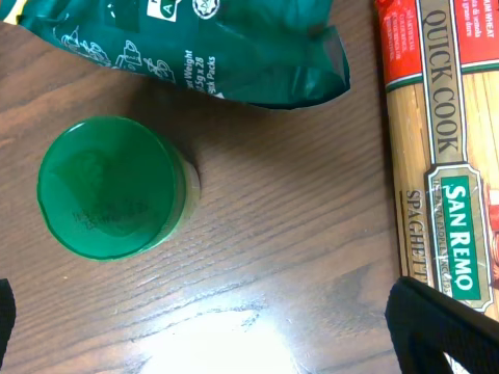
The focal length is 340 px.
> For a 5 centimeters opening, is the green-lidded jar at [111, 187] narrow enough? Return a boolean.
false
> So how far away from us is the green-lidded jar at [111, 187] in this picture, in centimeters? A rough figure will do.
15
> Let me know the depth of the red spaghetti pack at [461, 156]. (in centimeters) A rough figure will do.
18
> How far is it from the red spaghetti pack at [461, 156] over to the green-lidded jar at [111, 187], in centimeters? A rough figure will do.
18
